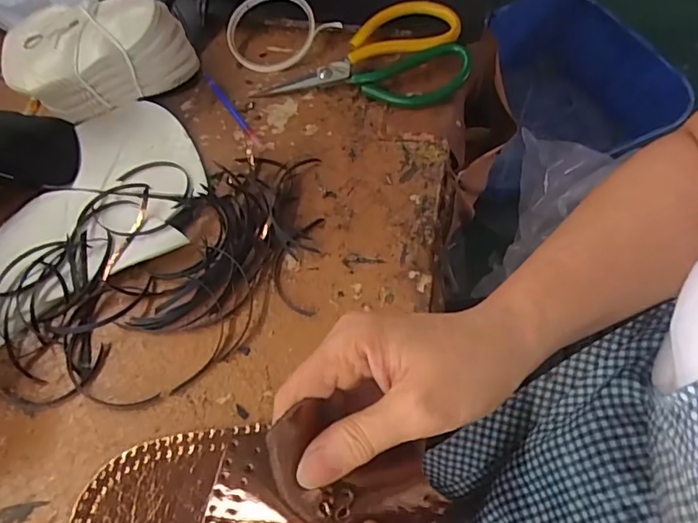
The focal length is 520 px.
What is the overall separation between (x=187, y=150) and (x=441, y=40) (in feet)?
0.78

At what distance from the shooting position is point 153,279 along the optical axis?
1.249 feet

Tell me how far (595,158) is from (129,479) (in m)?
0.96

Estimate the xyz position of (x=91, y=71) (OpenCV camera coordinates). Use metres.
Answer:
(-0.209, -0.154, 0.424)

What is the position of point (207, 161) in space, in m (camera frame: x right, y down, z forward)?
(-0.119, -0.084, 0.437)

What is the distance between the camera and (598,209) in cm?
31.3

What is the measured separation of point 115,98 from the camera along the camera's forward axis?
0.46 meters

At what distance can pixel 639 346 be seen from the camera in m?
0.37

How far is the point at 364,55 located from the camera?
1.517 ft

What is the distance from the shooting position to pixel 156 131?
451 mm

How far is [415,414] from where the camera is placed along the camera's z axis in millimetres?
223

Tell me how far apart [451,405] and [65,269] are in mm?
298

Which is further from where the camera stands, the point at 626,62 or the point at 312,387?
the point at 626,62

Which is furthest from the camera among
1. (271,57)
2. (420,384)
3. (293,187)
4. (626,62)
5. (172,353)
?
(626,62)

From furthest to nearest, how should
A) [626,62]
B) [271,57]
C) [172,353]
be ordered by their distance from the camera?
1. [626,62]
2. [271,57]
3. [172,353]

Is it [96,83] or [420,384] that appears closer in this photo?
[420,384]

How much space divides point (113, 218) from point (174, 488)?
0.668 feet

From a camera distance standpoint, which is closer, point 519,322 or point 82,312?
point 519,322

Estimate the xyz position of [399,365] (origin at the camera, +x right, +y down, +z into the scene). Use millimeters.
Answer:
(23, 47, 235)

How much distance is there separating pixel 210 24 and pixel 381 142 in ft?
0.74

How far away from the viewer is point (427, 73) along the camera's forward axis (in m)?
0.45

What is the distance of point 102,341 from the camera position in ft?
1.18

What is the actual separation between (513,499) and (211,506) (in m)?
0.24
